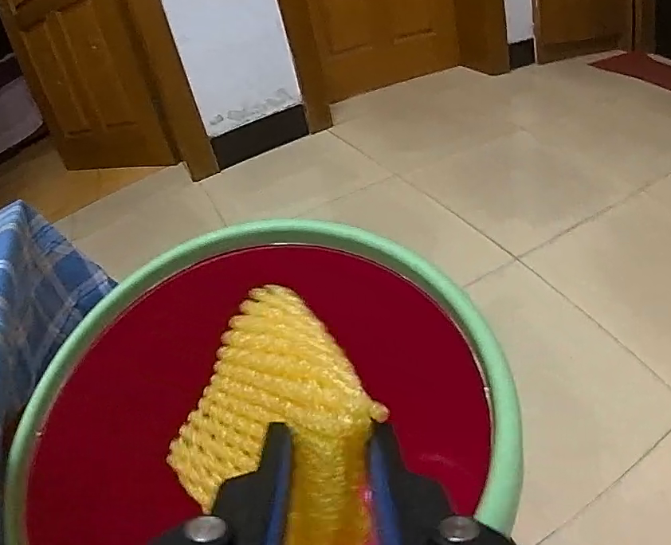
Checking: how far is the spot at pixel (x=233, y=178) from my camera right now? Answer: approximately 160.1 cm
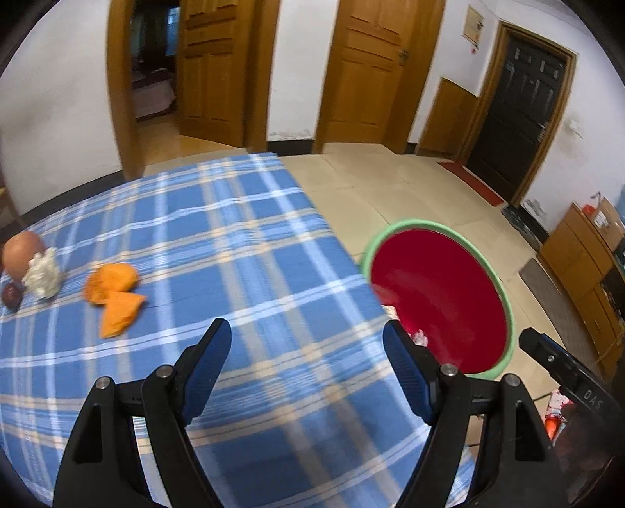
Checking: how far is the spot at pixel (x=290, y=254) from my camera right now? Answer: approximately 23.5 cm
